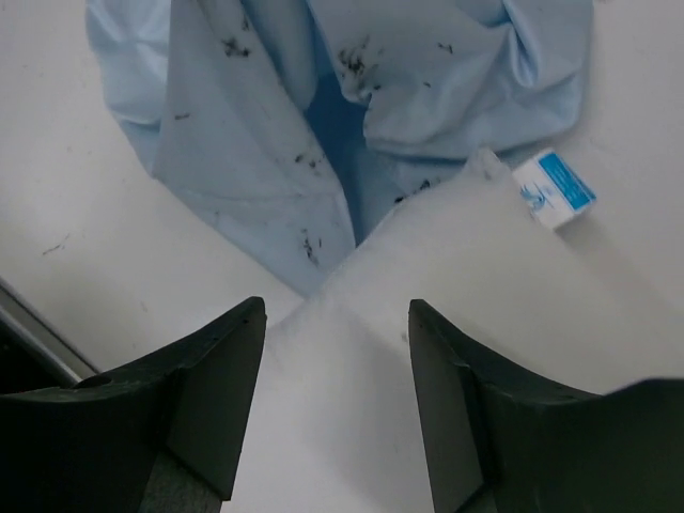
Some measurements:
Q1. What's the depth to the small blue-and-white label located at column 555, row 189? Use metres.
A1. 0.283

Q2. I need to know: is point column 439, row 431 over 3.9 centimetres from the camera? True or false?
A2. true

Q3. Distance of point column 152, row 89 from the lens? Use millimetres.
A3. 417

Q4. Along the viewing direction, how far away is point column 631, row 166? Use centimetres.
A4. 33.4

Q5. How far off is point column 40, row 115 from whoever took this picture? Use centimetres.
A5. 45.2

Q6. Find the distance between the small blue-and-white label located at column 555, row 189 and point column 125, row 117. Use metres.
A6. 0.402

